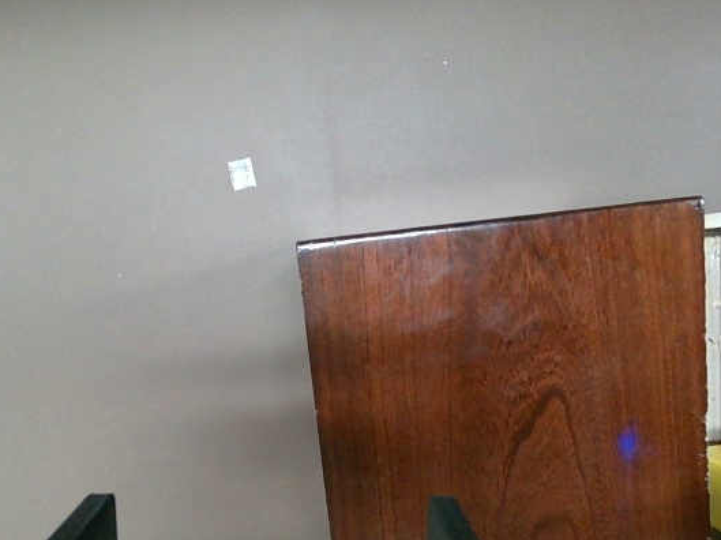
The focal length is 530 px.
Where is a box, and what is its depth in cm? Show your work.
Location: (506, 385)
Edge pixels: (317, 421), (704, 413)
Size in pixels = √((704 − 317)² + (421 − 413)²) = 387 px
Actual size ≈ 25.3 cm
Distance = focal length × actual size / size in pixels = 530 × 25.3 / 387 = 34.6 cm
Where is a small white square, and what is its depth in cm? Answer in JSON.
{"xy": [244, 175], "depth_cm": 53.7}
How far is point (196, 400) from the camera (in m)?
0.57
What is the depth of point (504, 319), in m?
0.34
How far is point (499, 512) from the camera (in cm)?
35.5
